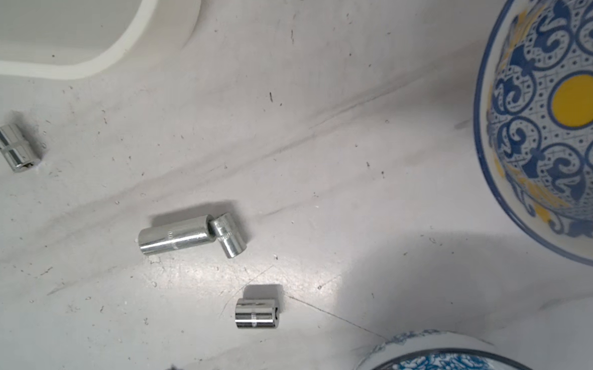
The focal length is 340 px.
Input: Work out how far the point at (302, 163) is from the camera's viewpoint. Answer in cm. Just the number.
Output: 19.6
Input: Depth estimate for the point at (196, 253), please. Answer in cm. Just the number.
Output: 21.8
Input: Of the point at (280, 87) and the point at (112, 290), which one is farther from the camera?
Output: point at (112, 290)
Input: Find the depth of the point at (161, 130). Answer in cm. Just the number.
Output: 20.4
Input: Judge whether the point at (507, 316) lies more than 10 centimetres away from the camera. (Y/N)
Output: Y.
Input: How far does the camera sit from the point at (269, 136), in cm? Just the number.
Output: 19.6
